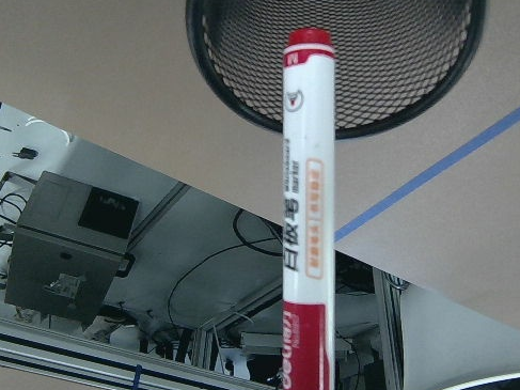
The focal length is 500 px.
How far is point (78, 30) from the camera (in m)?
0.277
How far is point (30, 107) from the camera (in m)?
0.321
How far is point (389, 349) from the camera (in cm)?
132.7
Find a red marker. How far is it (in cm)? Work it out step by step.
Pixel: (309, 55)
Opposite edges: (283, 230), (332, 230)
Span in pixels = 332 - 283 = 49 px
Actual span ≈ 1.3 cm
Depth = focal length · actual span / span in pixels = 500 · 1.3 / 49 = 13.3 cm
